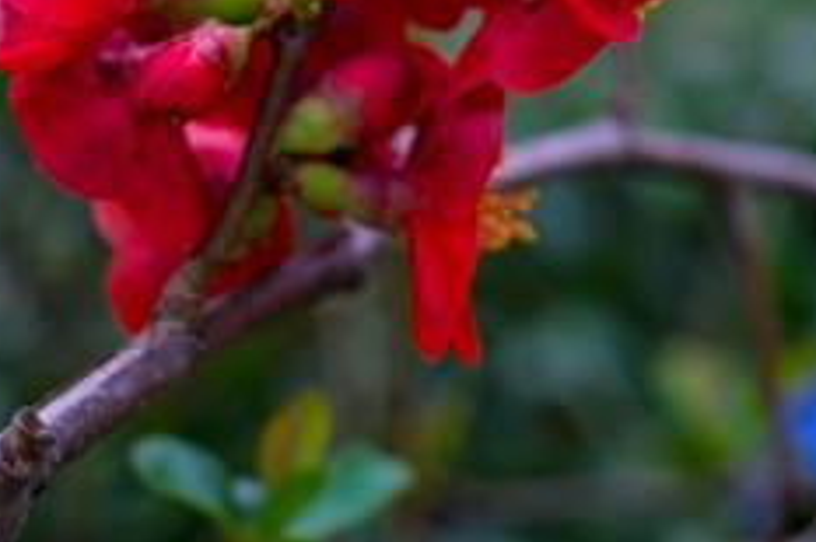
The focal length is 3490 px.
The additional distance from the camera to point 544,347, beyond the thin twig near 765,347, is 12 inches.
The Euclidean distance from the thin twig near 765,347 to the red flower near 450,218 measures 8 inches.
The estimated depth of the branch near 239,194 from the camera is 21 inches.
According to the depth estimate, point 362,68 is 22 inches from the camera.
